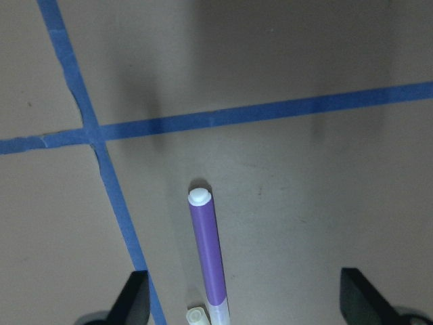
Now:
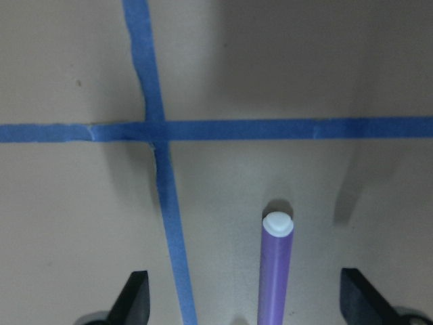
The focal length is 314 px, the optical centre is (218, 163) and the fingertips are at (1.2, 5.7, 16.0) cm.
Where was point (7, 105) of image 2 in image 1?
out of view
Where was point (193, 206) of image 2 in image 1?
[134, 192]
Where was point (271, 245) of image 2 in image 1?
[195, 213]
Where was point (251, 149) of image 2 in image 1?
[167, 140]
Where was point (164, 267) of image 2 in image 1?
[120, 248]
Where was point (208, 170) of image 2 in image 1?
[139, 161]
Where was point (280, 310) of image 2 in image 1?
[218, 270]
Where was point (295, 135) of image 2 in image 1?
[197, 125]
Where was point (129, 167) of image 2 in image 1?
[77, 166]
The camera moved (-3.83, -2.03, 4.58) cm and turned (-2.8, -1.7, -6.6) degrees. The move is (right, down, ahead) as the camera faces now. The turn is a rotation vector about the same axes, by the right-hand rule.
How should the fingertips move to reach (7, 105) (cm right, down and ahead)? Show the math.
In image 1: out of view, so can't triangulate
Depth by eye: about 14.6 cm
Right of the camera = (x - centre x) * depth / focal length = (7 - 218) * 14.6 / 314 = -9.8 cm
Down from the camera = (y - centre y) * depth / focal length = (105 - 163) * 14.6 / 314 = -2.7 cm
From the fingertips = (right, down, depth) - fingertips = (-9.8, -2.7, 14.6) - (1.2, 5.7, 16.0) = (-11.0, -8.4, -1.4) cm
Between the fingers? no
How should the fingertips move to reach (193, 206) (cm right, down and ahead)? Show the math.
In image 1: (134, 192)
Lens distortion: small
Without the rotation = (134, 192) rotated by (2.8, 1.7, 6.6) degrees = (142, 167)
Disparity in x = 142 - 193 = -51 px
Pixels from centre = 142 - 218 = -76 px
Depth = (focal length * move right - pixels from centre * move ahead) / disparity = (314 * (-3.83) - (-76) * 4.58) / (-51) = (-1202.62 - (-348.08)) / (-51) = -854.54 / (-51) = 16.8 cm
Right of the camera = (x - centre x) * depth / focal length = (193 - 218) * 16.8 / 314 = -1.3 cm
Down from the camera = (y - centre y) * depth / focal length = (206 - 163) * 16.8 / 314 = 2.3 cm
From the fingertips = (right, down, depth) - fingertips = (-1.3, 2.3, 16.8) - (1.2, 5.7, 16.0) = (-2.5, -3.4, 0.8) cm
Between the fingers? no
